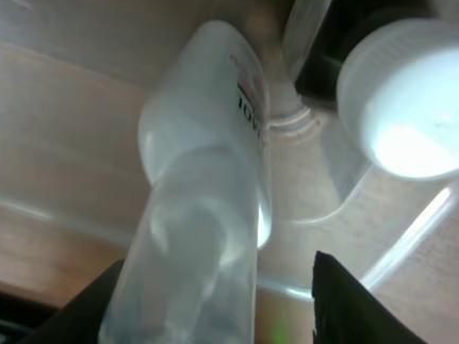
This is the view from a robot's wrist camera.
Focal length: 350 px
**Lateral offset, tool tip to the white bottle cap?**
4.0 centimetres right

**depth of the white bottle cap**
6.2 centimetres

